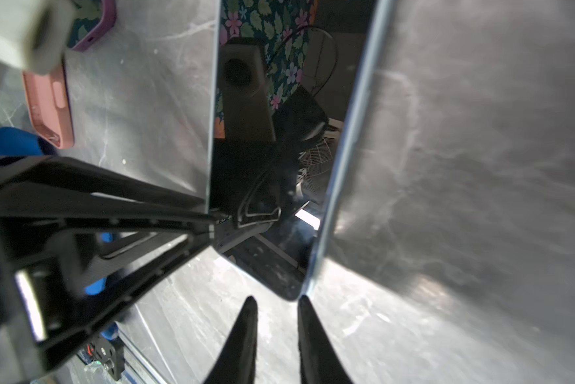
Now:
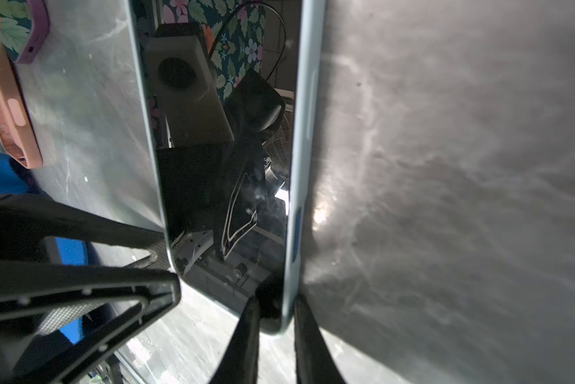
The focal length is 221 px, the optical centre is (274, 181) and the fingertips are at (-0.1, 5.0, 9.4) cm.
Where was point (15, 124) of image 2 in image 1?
[56, 105]
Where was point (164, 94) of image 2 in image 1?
[224, 88]
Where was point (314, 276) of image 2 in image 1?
[350, 248]
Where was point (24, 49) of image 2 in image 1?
[85, 38]
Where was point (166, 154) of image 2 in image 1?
[219, 142]
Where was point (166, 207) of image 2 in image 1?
[211, 182]
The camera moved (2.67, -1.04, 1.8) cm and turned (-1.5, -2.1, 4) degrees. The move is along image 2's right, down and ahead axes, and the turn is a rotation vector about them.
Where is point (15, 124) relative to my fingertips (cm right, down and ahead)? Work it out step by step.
Match in image 1: (56, 105)
Lens distortion: small
Corrected for the turn = (56, 105) rotated by (1.5, 2.1, -4) degrees = (65, 116)
Shift in x = 65 - 15 = 50 px
Pixels from centre = 65 - 274 = -209 px
Depth = (focal length * move right - pixels from centre * move ahead) / shift = (221 * 2.67 - (-209) * 1.8) / 50 = (590.07 - (-376.2)) / 50 = 966.27 / 50 = 19.3 cm
Right of the camera: about -22.6 cm
Down from the camera: about -4.6 cm
From the fingertips = (right, down, depth) - fingertips = (-22.6, -4.6, 19.3) - (-0.1, 5.0, 9.4) = (-22.5, -9.6, 9.9) cm
Would closing now pinch that exact spot? no
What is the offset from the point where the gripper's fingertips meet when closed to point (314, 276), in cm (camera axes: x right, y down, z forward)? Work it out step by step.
Match in image 1: (350, 248)
Lens distortion: small
Corrected for the turn = (350, 248) rotated by (1.5, 2.1, -4) degrees = (363, 237)
Shift in x = 363 - 314 = 49 px
Pixels from centre = 363 - 274 = 89 px
Depth = (focal length * move right - pixels from centre * move ahead) / shift = (221 * 2.67 - 89 * 1.8) / 49 = (590.07 - 160.2) / 49 = 429.87 / 49 = 8.8 cm
Right of the camera: about 1.6 cm
Down from the camera: about 3.6 cm
From the fingertips = (right, down, depth) - fingertips = (1.6, 3.6, 8.8) - (-0.1, 5.0, 9.4) = (1.7, -1.4, -0.6) cm
Would closing now pinch that exact spot? maybe
